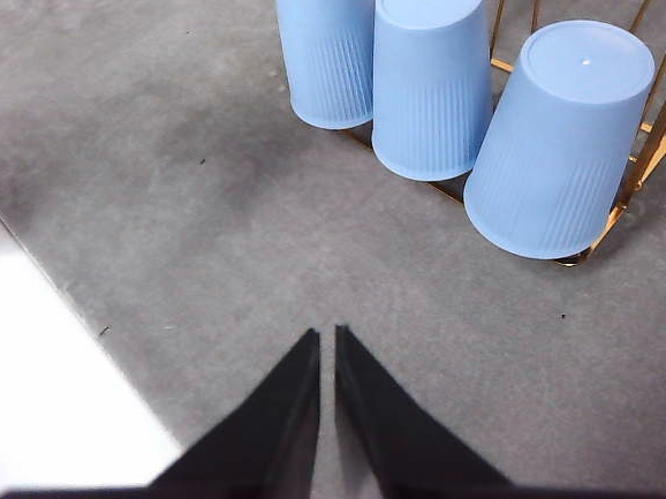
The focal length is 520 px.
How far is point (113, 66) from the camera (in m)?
0.541
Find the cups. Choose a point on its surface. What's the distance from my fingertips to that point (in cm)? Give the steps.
Where the fingertips would meet: at (329, 345), depth ≈ 12.3 cm
Cups: at (428, 68), depth ≈ 27.4 cm
Ahead = object depth - fingertip depth = 27.4 - 12.3 = 15.1 cm
Right of the fingertips ≈ 5.3 cm
Down from the fingertips ≈ -11.0 cm
Total distance = √(ahead² + right² + down²) = √(15.1² + 5.3² + (-11.0)²) = 19.4 cm
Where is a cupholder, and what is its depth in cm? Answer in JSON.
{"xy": [645, 159], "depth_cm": 30.4}
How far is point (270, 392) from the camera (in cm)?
9.0
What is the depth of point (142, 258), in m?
0.407
